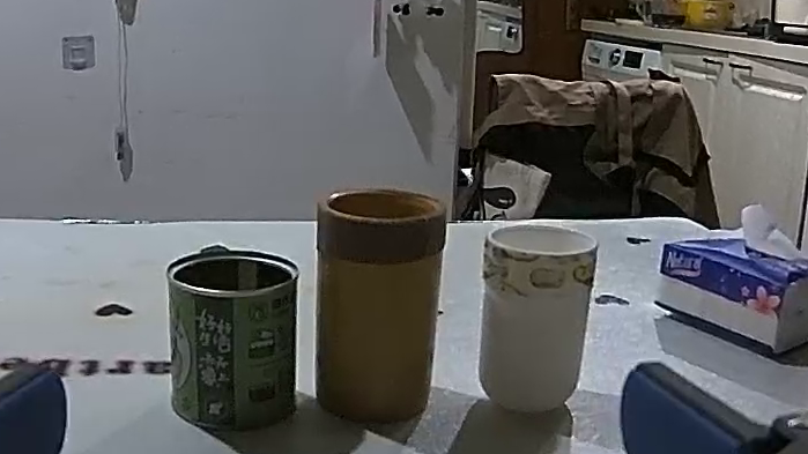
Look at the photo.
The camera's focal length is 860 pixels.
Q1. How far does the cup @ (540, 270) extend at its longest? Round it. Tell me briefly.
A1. 11 cm end to end.

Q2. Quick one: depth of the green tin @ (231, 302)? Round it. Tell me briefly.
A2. I'd say 43 cm.

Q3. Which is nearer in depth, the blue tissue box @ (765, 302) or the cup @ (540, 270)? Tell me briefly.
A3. The cup.

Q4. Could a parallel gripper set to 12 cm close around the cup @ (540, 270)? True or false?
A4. True.

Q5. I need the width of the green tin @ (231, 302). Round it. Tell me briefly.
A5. Close to 7 cm.

